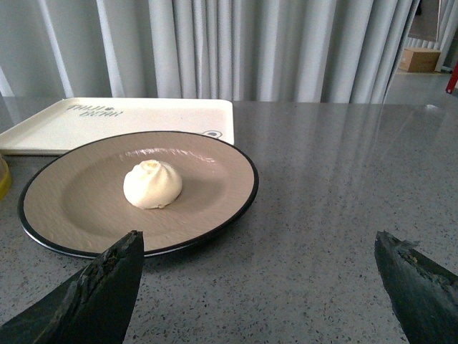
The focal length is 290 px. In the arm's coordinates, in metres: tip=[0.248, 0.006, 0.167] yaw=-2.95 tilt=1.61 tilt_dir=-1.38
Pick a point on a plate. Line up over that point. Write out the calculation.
Plate: at (75, 211)
Where the gripper would land: below the picture
Error right in the picture ≈ -0.155 m
Error up in the picture ≈ 0.140 m
Picture right, in the arm's axes = (cos(yaw), sin(yaw)) = (cos(-2.95), sin(-2.95)) = (-0.982, -0.190)
Picture up, in the arm's axes = (-sin(yaw), cos(yaw)) = (0.190, -0.982)
Move = error right · picture right + error up · picture up = -0.155 · (-0.982, -0.190) + 0.140 · (0.190, -0.982) = (0.179, -0.108) m
Goal = tip + move = (0.248, 0.006) + (0.179, -0.108) = (0.427, -0.102) m
Length of the move = √(0.179² + (-0.108)²) = 0.209 m
Lined up before moving (within 0.02 m)? 0.209 ≥ 0.02, so no
